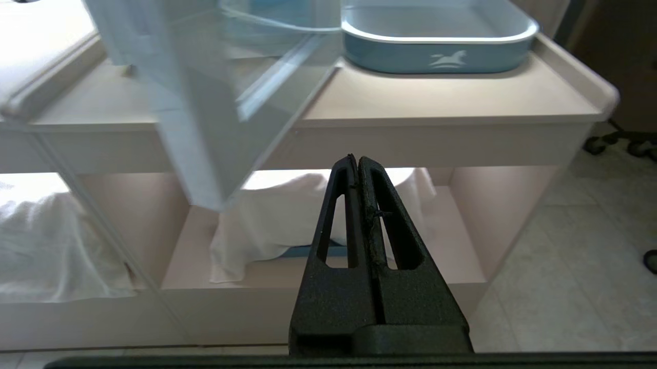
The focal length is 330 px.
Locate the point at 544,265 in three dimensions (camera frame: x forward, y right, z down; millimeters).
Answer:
(1309, 848, 315)

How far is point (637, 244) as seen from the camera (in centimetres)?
139.1

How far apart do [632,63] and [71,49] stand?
8.251 feet

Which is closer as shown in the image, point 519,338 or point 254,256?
point 254,256

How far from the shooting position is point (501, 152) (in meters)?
0.523

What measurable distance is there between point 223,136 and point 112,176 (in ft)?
1.562

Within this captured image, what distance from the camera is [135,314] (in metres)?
0.904

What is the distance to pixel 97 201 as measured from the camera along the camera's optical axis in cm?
60.7

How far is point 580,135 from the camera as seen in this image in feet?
1.649

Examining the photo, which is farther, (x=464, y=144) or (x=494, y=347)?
(x=494, y=347)

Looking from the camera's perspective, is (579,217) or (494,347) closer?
(494,347)

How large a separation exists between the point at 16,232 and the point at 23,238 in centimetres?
1.9

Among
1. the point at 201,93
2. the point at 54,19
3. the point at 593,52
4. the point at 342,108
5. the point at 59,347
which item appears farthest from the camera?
the point at 593,52

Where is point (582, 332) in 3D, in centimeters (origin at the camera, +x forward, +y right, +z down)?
(113.8, 86.7, 50.5)

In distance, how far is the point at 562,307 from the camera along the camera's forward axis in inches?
47.02

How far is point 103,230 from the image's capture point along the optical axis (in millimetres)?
654

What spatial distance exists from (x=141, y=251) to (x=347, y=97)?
58.0 cm

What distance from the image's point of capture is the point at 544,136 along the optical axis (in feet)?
1.645

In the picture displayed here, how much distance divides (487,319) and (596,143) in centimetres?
124.1

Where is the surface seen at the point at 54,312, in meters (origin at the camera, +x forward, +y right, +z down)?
(0.878, -0.729, 0.336)

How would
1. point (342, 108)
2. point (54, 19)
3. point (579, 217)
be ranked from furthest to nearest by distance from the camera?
point (579, 217), point (54, 19), point (342, 108)

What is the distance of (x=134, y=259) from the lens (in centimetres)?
72.6

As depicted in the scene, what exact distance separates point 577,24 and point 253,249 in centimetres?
253.9
